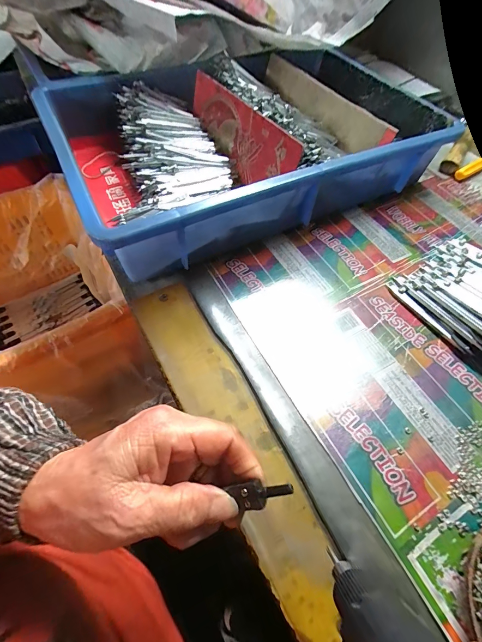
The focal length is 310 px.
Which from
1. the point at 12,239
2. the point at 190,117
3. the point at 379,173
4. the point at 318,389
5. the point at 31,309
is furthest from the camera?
the point at 31,309

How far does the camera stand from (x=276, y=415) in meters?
0.242

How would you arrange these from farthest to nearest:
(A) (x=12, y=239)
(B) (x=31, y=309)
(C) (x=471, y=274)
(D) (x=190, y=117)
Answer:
(B) (x=31, y=309) > (A) (x=12, y=239) > (D) (x=190, y=117) > (C) (x=471, y=274)

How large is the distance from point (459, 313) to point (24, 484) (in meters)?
0.347

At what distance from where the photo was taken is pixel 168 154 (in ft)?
1.199

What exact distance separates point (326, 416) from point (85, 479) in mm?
173

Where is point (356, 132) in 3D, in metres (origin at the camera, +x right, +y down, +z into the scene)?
(0.136, -0.223, 0.363)

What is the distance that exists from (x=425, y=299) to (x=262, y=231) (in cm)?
17.9

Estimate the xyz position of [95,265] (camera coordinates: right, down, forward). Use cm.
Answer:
(-25.6, -9.7, 54.1)

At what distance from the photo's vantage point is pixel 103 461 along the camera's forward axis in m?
0.153

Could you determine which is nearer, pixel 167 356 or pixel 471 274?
pixel 167 356

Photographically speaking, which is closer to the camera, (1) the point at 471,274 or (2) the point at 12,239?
(1) the point at 471,274

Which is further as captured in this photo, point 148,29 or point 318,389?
point 148,29

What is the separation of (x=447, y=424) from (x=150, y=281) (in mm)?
294

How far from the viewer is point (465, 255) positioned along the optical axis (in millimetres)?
334

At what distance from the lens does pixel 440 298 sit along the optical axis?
11.71 inches

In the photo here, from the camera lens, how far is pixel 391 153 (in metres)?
0.319

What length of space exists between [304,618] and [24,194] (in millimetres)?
710

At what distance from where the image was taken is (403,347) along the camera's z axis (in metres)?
0.285

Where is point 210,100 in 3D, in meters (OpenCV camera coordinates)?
(-0.040, -0.287, 0.399)

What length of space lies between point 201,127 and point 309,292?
27.8 cm

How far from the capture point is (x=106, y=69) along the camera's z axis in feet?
1.313

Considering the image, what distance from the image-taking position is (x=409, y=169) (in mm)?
369
